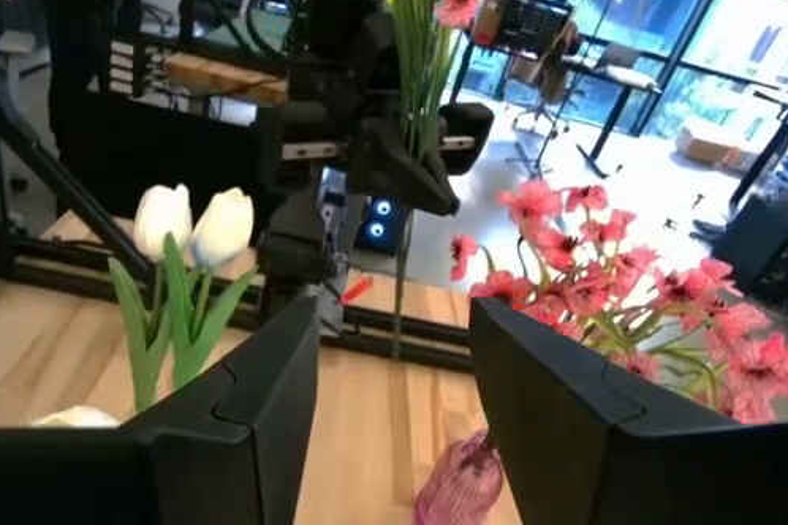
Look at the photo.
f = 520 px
[request] Along the gripper's pointing direction, would the pink vase lie beyond a 20 inches advance? Return a boolean.
[reply] false
[request] Tell me the sideways distance I'd have to cover to line up with the pink vase. A rough figure will do.
[reply] right: 3 inches
